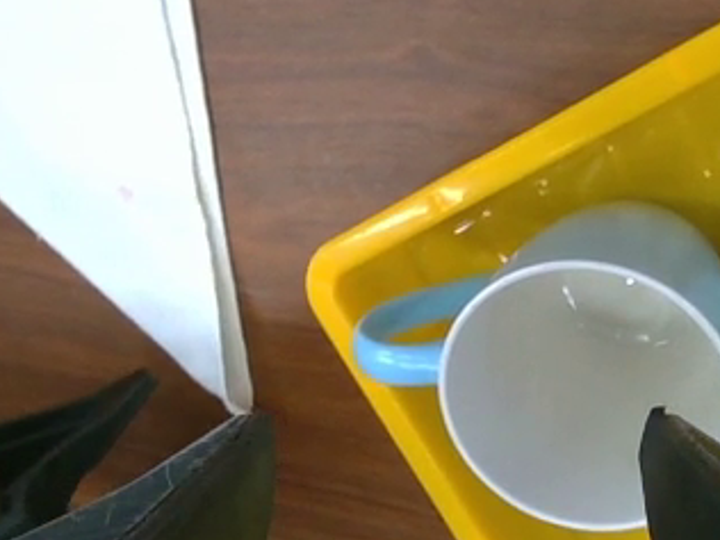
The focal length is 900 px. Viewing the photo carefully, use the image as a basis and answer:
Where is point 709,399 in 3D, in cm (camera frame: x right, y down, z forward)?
(9.9, 3.7, 24.5)

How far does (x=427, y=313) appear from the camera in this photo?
290 mm

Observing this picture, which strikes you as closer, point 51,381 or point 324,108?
point 324,108

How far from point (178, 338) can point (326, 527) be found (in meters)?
0.114

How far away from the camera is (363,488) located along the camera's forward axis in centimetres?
41.3

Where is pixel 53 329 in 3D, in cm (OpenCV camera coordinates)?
(-14.9, 3.0, 45.8)

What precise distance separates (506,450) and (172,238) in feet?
0.662

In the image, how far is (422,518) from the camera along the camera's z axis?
1.330 feet

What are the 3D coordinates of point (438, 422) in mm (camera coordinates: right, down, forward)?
(29, 56, 325)

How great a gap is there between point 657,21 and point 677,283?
0.383ft

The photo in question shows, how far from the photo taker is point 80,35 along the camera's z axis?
39.4cm

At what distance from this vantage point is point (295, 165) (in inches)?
14.73

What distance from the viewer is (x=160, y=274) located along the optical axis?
0.414 meters

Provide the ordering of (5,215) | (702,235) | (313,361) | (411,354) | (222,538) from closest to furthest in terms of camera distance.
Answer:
(222,538)
(411,354)
(702,235)
(313,361)
(5,215)

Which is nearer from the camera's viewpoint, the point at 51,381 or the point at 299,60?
the point at 299,60

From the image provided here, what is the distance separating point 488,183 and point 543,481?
9.2 centimetres

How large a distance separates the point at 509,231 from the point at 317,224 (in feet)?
0.275

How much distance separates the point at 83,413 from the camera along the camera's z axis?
0.393 m

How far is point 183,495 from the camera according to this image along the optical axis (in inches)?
4.13

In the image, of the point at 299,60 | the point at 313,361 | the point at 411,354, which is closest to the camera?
the point at 411,354

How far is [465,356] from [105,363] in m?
0.251

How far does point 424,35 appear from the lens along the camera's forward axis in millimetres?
335
